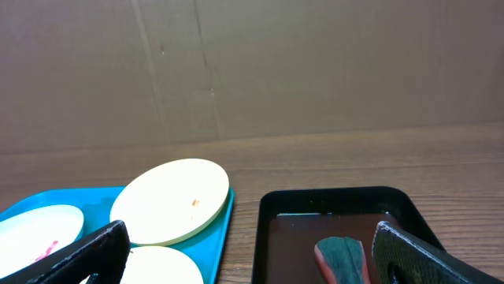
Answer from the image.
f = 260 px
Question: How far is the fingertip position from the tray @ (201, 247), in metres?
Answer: 0.270 m

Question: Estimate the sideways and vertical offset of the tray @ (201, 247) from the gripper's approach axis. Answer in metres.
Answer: left by 0.064 m / down by 0.195 m

